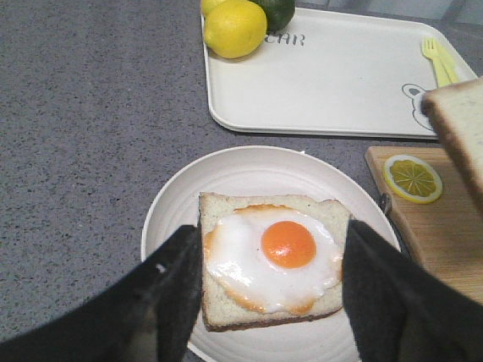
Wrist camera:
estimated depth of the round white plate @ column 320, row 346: 29 cm
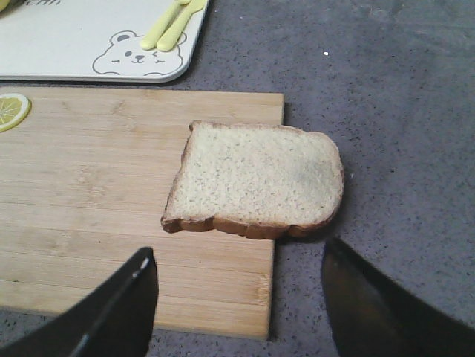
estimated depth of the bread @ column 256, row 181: 30 cm
